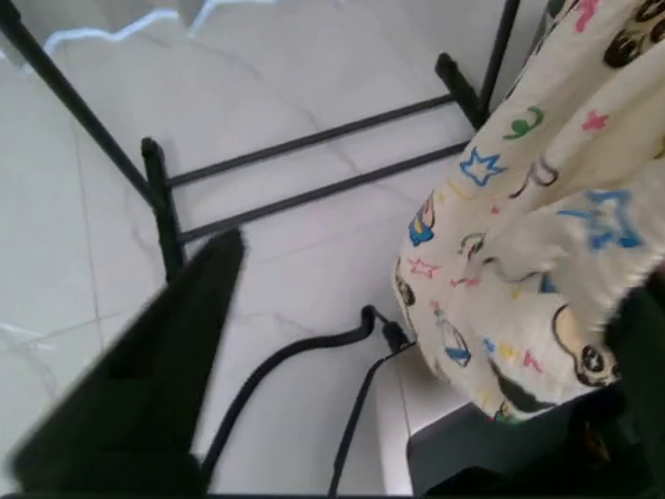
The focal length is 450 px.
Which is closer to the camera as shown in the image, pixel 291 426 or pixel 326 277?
pixel 291 426

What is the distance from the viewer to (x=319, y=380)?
77.4 centimetres

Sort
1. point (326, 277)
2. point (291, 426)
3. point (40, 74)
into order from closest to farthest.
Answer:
1. point (40, 74)
2. point (291, 426)
3. point (326, 277)

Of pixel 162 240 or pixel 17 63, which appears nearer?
pixel 162 240

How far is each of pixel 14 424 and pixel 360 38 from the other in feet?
3.625

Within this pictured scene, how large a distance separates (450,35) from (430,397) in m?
0.999

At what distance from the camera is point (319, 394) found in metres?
0.764

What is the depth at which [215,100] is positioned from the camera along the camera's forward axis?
1.099m

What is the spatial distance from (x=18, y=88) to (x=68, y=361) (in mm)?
735

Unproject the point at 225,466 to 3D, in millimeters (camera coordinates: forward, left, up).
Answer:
(721, 167, -344)

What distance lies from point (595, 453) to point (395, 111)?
0.785 metres

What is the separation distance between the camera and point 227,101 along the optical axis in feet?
3.591

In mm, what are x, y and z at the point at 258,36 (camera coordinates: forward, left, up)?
(1195, 190, 557)

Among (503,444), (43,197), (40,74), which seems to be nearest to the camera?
(503,444)

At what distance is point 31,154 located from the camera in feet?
3.447

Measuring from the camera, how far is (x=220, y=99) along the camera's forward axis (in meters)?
1.100

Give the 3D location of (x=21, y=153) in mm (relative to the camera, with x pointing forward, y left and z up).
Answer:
(1054, 690, 215)

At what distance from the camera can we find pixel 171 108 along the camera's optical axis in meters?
1.095

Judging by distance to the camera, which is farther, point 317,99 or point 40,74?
point 317,99

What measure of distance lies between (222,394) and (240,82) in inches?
29.27

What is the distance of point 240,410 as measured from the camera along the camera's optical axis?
2.492 ft

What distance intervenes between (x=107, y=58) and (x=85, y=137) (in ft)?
0.848

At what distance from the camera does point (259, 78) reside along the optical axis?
1.125 meters
